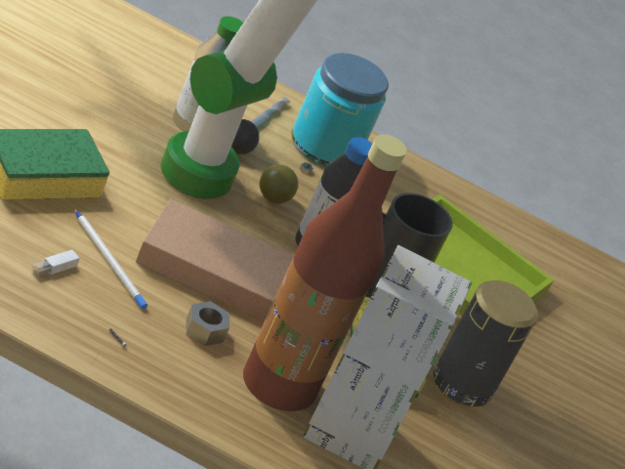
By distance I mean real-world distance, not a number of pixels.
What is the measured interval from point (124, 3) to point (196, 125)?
13.22 inches

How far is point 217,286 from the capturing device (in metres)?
1.797

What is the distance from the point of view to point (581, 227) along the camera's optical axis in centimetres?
386.3

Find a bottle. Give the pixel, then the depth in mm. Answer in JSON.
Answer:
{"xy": [323, 288], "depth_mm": 1623}

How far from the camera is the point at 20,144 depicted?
183.2cm

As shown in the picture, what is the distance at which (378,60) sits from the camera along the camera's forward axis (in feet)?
13.462

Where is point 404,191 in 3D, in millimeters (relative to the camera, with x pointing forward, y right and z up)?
(2069, 107, 50)

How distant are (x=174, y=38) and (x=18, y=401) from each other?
3.146 ft

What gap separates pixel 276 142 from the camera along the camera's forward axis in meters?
2.056

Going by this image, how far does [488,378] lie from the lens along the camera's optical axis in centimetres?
178.6

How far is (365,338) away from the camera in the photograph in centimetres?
161.3

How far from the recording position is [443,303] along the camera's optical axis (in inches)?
62.83

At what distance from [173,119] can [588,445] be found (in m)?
0.588

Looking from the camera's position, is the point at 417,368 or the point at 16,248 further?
the point at 16,248

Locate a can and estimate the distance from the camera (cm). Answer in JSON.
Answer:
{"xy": [484, 343], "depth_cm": 175.9}

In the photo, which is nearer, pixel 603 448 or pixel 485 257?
pixel 603 448

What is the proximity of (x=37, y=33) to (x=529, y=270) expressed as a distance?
62.3 cm

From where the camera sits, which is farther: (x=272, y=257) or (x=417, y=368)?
(x=272, y=257)

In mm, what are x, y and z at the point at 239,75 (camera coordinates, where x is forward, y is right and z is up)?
(1837, -75, 163)
